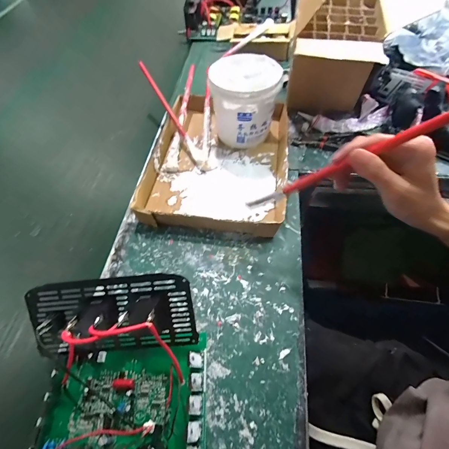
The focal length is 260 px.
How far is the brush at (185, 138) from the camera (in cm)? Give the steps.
Edges: (139, 61), (205, 170)
Physical size parallel to the image plane ≈ 25.2 cm
Size in the image = √((205 - 139)² + (170 - 61)²) = 127 px
Depth = focal length · physical size / size in the image = 260 · 25.2 / 127 = 51.6 cm
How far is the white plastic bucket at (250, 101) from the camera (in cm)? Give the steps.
Edges: (244, 53), (244, 149)
Physical size parallel to the image plane ≈ 17.8 cm
Size in the image = 149 - 53 = 96 px
Depth = focal length · physical size / size in the image = 260 · 17.8 / 96 = 48.2 cm
